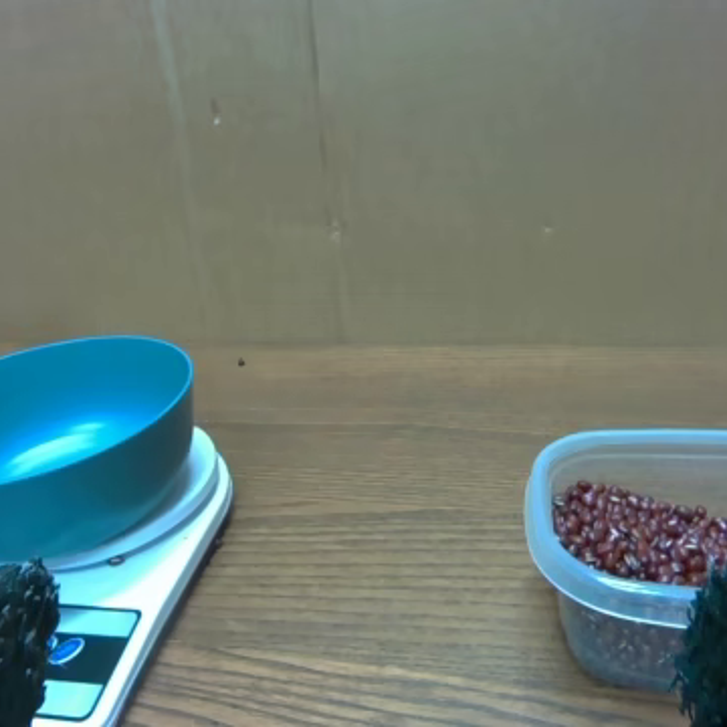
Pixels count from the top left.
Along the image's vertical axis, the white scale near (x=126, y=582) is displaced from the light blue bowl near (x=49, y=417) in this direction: down.
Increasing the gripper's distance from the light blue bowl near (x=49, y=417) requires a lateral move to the right.
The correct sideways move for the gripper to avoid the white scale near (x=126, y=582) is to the right.
